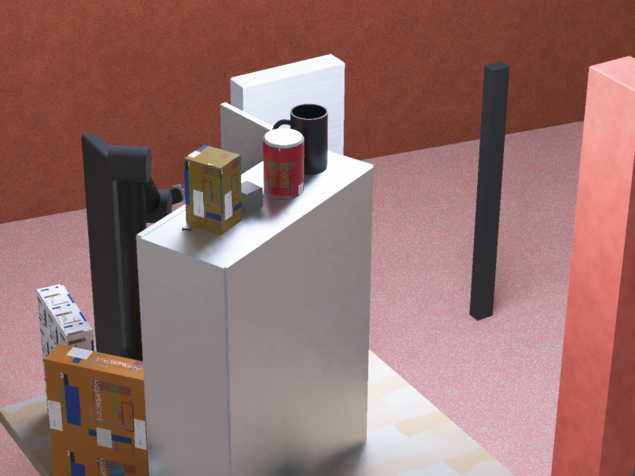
d(the mug at pixel (312, 133), the box at pixel (213, 190)) = 0.3 m
the mug at pixel (312, 133) depth value = 3.0 m
Euclidean distance the spot at pixel (56, 449) to the can at pixel (283, 163) = 0.8 m
the spot at pixel (413, 233)-the can at pixel (283, 163) closer to camera = The can at pixel (283, 163)
distance the block at pixel (251, 197) to the spot at pixel (355, 404) = 0.6 m
the spot at pixel (413, 233) / the spot at pixel (125, 209) distance = 2.8 m
nearer the camera, the spot at pixel (217, 71) or the block at pixel (251, 197) = The block at pixel (251, 197)
the box at pixel (213, 190) depth = 2.8 m
